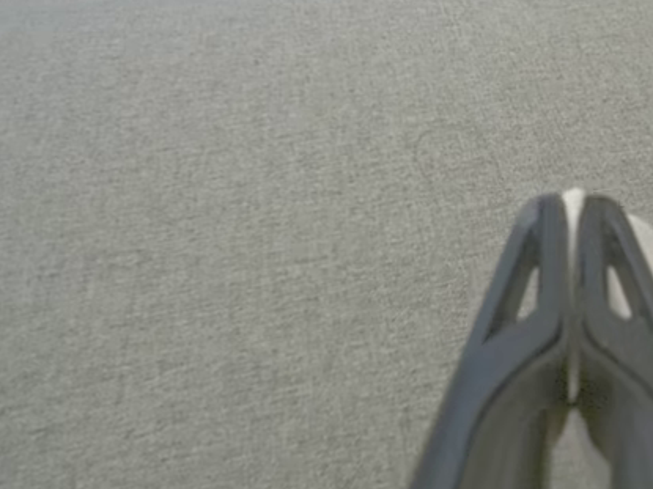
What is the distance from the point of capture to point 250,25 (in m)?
0.31

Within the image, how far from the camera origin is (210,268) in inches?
9.00

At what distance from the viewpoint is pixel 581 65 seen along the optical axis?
255 mm

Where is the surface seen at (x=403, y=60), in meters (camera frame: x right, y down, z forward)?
(0.026, -0.066, 0.276)

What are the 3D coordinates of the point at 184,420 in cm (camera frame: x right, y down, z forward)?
(-3.1, 4.0, 20.1)

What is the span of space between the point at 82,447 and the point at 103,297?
0.04 meters

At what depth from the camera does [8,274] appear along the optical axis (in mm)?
244

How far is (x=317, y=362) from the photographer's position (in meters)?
0.20

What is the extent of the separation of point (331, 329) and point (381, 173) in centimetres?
5.4

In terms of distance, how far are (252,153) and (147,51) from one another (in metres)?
0.08

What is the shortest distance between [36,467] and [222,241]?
0.07 metres

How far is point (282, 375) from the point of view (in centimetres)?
20.2

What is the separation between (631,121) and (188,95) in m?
0.15

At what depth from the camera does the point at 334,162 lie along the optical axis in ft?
0.81

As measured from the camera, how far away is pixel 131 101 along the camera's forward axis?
287mm

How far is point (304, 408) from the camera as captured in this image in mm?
195

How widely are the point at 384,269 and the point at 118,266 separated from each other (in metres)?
0.07

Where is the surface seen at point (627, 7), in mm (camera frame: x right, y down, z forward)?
(114, -93, 279)
